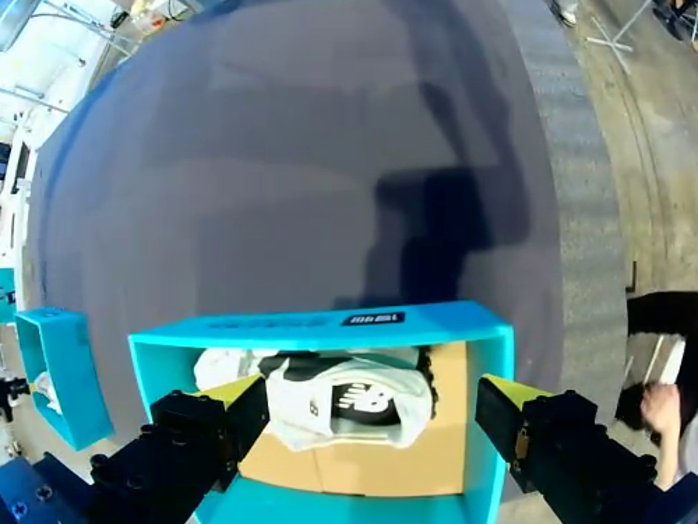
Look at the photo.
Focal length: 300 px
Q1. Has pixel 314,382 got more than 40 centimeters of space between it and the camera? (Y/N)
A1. N

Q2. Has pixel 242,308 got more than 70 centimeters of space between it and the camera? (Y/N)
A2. N

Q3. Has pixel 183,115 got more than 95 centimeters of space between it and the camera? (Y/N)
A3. N

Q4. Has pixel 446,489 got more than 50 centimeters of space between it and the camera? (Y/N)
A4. N

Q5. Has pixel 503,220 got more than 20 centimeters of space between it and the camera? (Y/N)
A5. Y

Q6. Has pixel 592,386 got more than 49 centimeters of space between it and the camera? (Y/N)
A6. N

